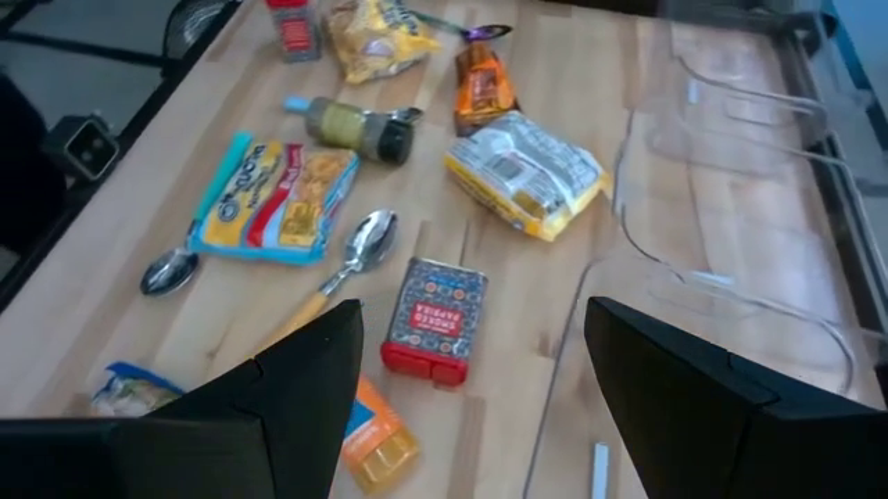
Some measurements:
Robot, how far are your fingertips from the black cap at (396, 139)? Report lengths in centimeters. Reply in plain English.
The straight-line distance between the gripper tips and the black cap at (396, 139) is 35.7 cm.

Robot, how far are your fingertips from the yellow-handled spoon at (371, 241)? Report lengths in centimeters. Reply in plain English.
The straight-line distance between the gripper tips and the yellow-handled spoon at (371, 241) is 30.1 cm.

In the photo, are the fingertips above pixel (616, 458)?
Yes.

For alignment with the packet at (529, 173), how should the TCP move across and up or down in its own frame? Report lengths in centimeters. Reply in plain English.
In the gripper's frame, pointing the fingers straight at the packet at (529, 173) calls for a shift of 6.9 cm to the right and 2.8 cm down.

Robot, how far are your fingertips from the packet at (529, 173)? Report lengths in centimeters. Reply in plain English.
The straight-line distance between the gripper tips and the packet at (529, 173) is 32.7 cm.

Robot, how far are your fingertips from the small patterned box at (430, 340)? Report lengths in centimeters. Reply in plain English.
The straight-line distance between the gripper tips and the small patterned box at (430, 340) is 22.4 cm.

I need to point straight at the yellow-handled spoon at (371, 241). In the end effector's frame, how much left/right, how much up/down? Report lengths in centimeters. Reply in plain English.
To line the gripper up with the yellow-handled spoon at (371, 241) in its own frame, it should move 7.4 cm to the left and 8.1 cm down.

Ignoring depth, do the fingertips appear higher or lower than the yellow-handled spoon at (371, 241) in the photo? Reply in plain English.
The fingertips are lower in the photo.

